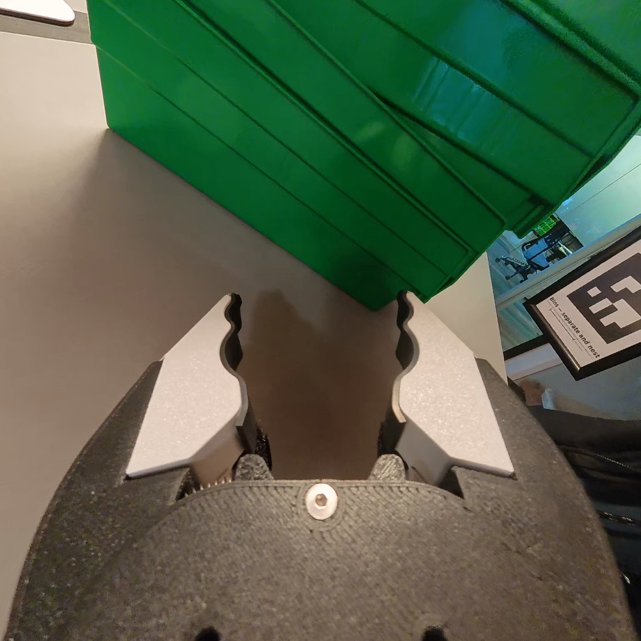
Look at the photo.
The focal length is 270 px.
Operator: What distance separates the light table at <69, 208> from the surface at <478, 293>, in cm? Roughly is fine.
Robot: 51
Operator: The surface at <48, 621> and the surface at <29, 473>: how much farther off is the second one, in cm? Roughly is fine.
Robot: 6
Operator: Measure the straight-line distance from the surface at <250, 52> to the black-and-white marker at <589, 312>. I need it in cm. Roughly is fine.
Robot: 86
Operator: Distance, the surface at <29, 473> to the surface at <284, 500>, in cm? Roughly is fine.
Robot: 11
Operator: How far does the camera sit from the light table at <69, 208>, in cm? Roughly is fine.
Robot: 16
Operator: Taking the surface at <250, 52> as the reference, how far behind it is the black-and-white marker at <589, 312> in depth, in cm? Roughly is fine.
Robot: 51
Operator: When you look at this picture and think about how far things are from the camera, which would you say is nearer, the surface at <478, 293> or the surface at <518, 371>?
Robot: surface at <478, 293>
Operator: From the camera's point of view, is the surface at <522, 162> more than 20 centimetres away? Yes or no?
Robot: No
